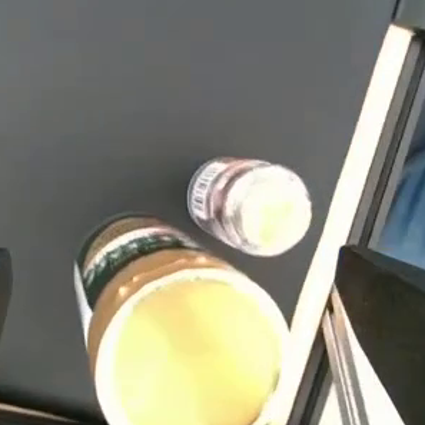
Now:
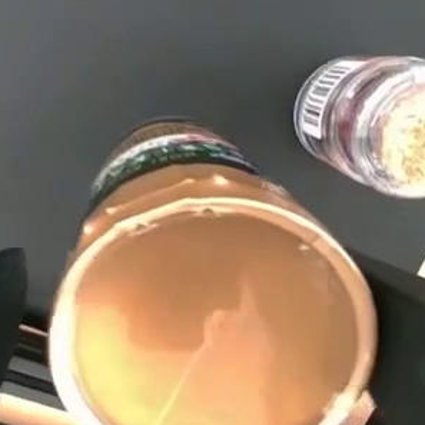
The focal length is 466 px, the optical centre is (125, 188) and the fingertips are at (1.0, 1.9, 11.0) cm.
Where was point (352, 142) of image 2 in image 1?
[225, 220]
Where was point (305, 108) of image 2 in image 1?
[193, 198]
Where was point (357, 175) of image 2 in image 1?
[231, 242]
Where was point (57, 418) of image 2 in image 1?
out of view
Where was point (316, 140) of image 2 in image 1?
[204, 221]
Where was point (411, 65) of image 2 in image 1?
[256, 167]
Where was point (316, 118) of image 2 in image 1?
[201, 205]
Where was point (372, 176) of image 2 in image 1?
[241, 243]
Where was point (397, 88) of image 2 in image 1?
[247, 183]
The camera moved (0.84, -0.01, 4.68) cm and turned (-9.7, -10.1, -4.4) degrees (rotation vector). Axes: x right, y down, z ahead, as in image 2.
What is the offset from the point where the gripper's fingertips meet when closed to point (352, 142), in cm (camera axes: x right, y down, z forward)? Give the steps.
Match in image 1: (225, 220)
Lens distortion: small
Without the rotation = (225, 220) rotated by (9.7, 10.1, 4.4) degrees = (316, 152)
Parallax in x = 316 - 352 = -36 px
Pixels from centre = 316 - 125 = 191 px
Depth = (focal length · move right - pixels from centre · move ahead) / parallax = (466 · 0.84 - 191 · 4.68) / (-36) = (391.44 - 893.88) / (-36) = -502.44 / (-36) = 14.0 cm
Right of the camera = (x - centre x) · depth / focal length = (352 - 125) · 14.0 / 466 = 6.8 cm
Down from the camera = (y - centre y) · depth / focal length = (142 - 188) · 14.0 / 466 = -1.4 cm
Offset = (right, down, depth) - fingertips = (6.8, -1.4, 14.0) - (1.0, 1.9, 11.0) = (5.8, -3.3, 3.0) cm
Would closing now pinch that exact spot? no
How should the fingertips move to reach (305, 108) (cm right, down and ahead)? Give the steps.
Match in image 1: (193, 198)
Lens distortion: small
Without the rotation = (193, 198) rotated by (9.7, 10.1, 4.4) degrees = (283, 126)
Parallax in x = 283 - 305 = -22 px
Pixels from centre = 283 - 125 = 158 px
Depth = (focal length · move right - pixels from centre · move ahead) / parallax = (466 · 0.84 - 158 · 4.68) / (-22) = (391.44 - 739.44) / (-22) = -348 / (-22) = 15.8 cm
Right of the camera = (x - centre x) · depth / focal length = (305 - 125) · 15.8 / 466 = 6.1 cm
Down from the camera = (y - centre y) · depth / focal length = (108 - 188) · 15.8 / 466 = -2.7 cm
Offset = (right, down, depth) - fingertips = (6.1, -2.7, 15.8) - (1.0, 1.9, 11.0) = (5.1, -4.6, 4.8) cm
Would closing now pinch that exact spot? no
